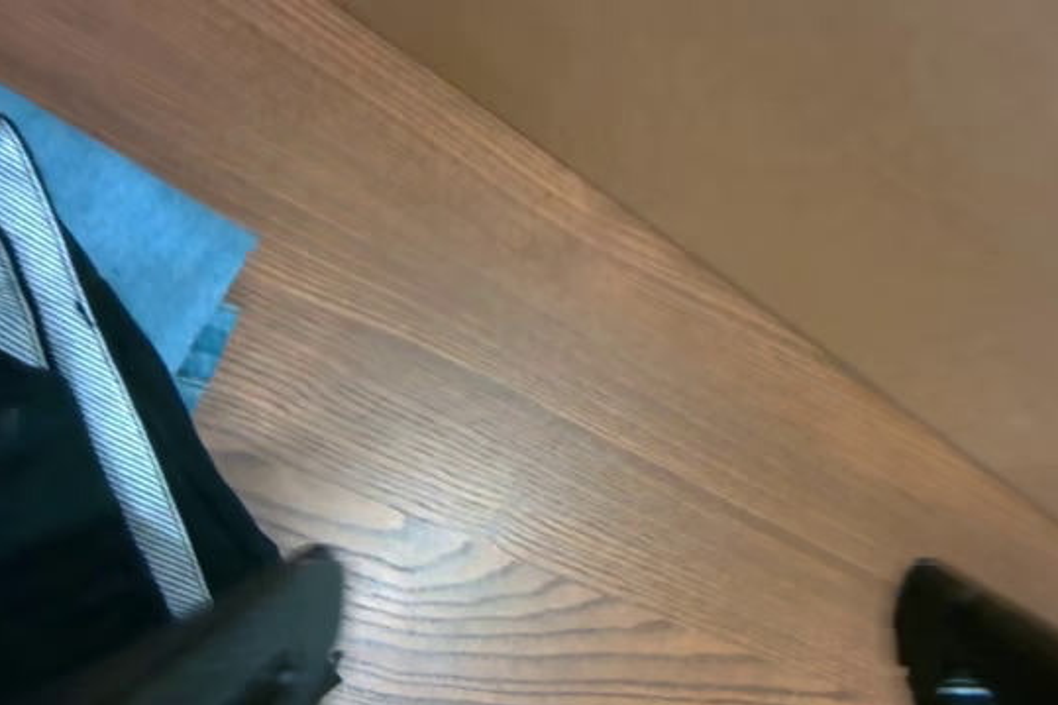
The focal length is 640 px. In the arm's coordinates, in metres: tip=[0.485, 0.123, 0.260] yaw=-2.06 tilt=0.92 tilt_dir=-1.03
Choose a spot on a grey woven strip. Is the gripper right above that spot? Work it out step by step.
Grey woven strip: pixel (26, 197)
Going straight down, the gripper lands at: (310, 554)
Gap right in the picture ~ -0.120 m
Gap up in the picture ~ 0.119 m
Picture right, in the arm's axes = (cos(yaw), sin(yaw)) = (cos(-2.06), sin(-2.06)) = (-0.470, -0.883)
Picture up, in the arm's axes = (-sin(yaw), cos(yaw)) = (0.883, -0.470)
Move = gap right * picture right + gap up * picture up = -0.120 * (-0.470, -0.883) + 0.119 * (0.883, -0.470) = (0.161, 0.050) m
New position = tip + move = (0.485, 0.123) + (0.161, 0.050) = (0.646, 0.173) m
Length of the move = sqrt(0.161**2 + 0.050**2) = 0.169 m
Lined up (within 0.02 m)? 0.169 >= 0.02, so no
